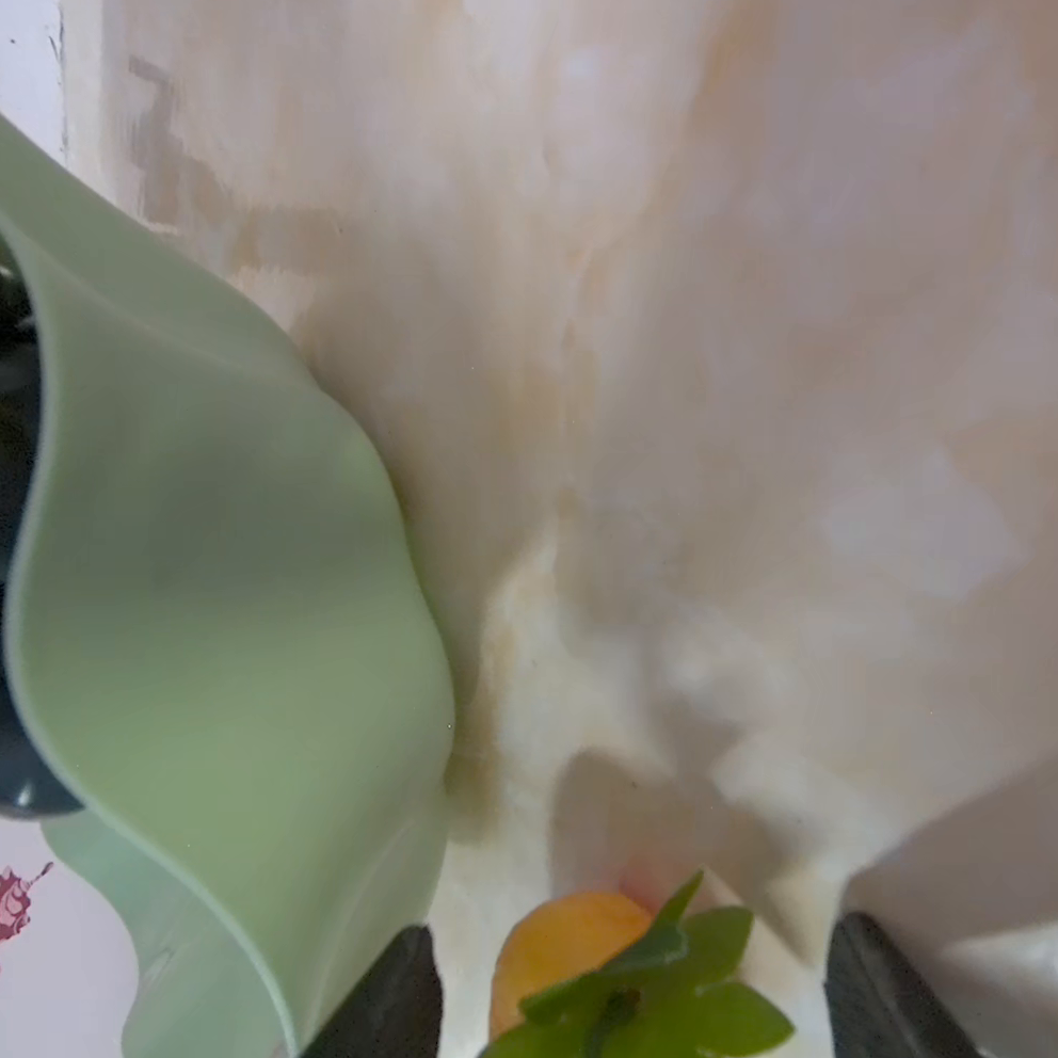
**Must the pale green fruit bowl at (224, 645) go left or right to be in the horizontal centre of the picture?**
right

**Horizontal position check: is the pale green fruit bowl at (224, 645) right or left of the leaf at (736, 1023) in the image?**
left

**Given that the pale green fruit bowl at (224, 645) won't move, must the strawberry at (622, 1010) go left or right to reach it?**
left

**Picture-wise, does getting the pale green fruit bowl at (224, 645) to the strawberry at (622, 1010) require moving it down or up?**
down

